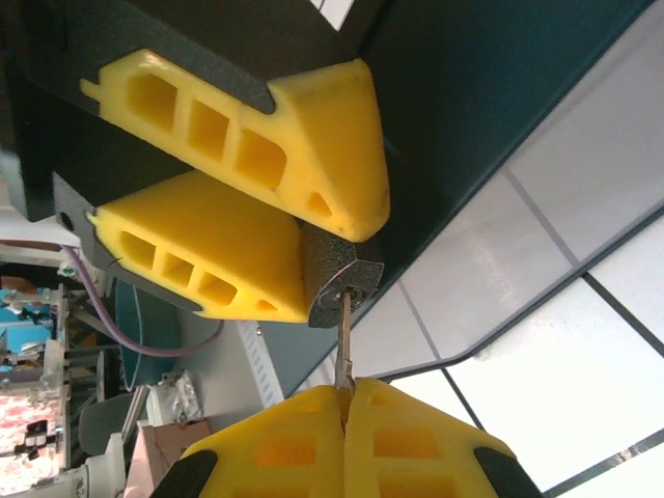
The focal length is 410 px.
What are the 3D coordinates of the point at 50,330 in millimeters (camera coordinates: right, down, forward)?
(-2252, 617, 3248)

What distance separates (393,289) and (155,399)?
0.591m

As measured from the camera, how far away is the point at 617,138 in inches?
7.12

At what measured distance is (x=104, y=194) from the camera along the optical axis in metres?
0.106

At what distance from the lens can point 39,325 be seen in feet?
10.507

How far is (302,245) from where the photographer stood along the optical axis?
0.396 ft

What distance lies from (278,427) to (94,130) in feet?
0.306

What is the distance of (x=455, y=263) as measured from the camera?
249mm

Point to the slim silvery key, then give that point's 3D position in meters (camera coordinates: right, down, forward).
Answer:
[342, 342], at (0.003, 0.021, 0.095)

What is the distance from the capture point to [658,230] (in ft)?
0.551

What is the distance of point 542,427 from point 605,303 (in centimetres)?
7.0

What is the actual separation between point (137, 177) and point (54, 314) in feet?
12.765

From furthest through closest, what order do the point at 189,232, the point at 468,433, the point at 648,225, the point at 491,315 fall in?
the point at 491,315, the point at 648,225, the point at 189,232, the point at 468,433

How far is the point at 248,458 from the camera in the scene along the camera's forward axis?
6.2 centimetres

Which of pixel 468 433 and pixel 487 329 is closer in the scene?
pixel 468 433

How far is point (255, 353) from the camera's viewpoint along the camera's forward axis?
46.3 centimetres

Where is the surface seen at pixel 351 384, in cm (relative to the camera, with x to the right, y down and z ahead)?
(0.4, 2.8, 8.6)

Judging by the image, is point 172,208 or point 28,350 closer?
point 172,208
